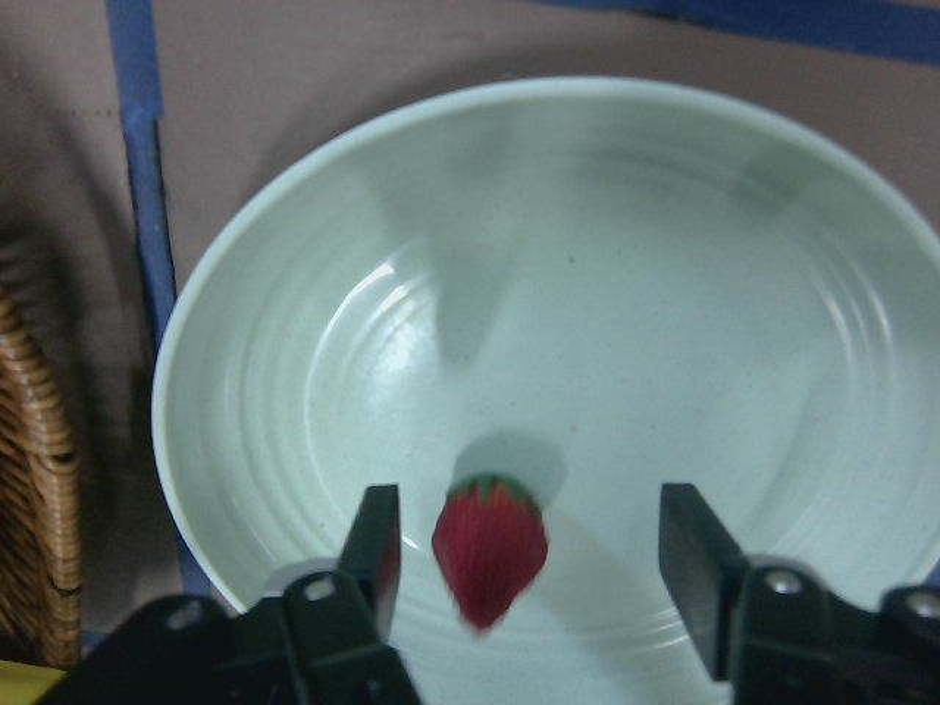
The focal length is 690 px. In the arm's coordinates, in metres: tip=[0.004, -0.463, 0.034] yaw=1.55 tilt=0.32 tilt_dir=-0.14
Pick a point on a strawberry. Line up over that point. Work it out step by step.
Strawberry: pixel (491, 544)
Spot straight below the gripper: (530, 440)
Gap right in the image: about -0.009 m
Gap up in the image: about -0.025 m
Image right, in the arm's axes = (cos(yaw), sin(yaw)) = (cos(1.55), sin(1.55)) = (0.021, 1.000)
Image up, in the arm's axes = (-sin(yaw), cos(yaw)) = (-1.000, 0.021)
Move = gap right * image right + gap up * image up = -0.009 * (0.021, 1.000) + (-0.025) * (-1.000, 0.021) = (0.025, -0.010) m
Goal = tip + move = (0.004, -0.463) + (0.025, -0.010) = (0.029, -0.473) m
Distance to move = sqrt(0.025^2 + (-0.010)^2) = 0.027 m
Lined up to begin with (within 0.02 m)? 0.027 >= 0.02, so no
